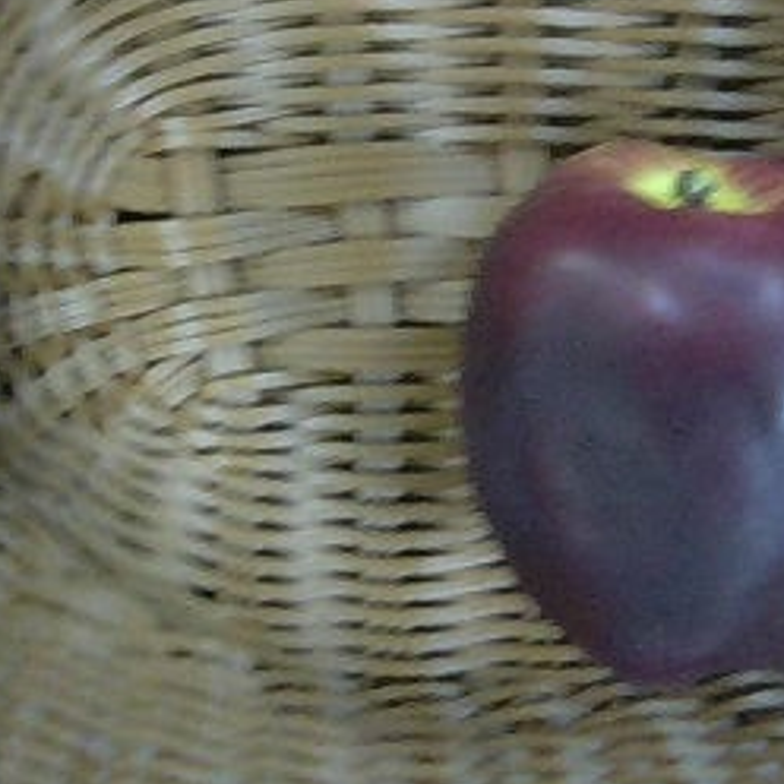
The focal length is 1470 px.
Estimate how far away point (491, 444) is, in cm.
24.4
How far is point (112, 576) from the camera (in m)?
0.287
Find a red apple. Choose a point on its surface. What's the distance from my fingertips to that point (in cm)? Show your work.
Where the fingertips would meet: at (427, 769), depth ≈ 16.0 cm
Red apple: at (703, 349), depth ≈ 22.2 cm
Ahead = object depth − fingertip depth = 22.2 − 16.0 = 6.2 cm
Right of the fingertips ≈ 4.6 cm
Down from the fingertips ≈ -4.1 cm
Straight-line distance = √(ahead² + right² + down²) = √(6.2² + 4.6² + (-4.1)²) = 8.7 cm
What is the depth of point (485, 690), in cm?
29.3
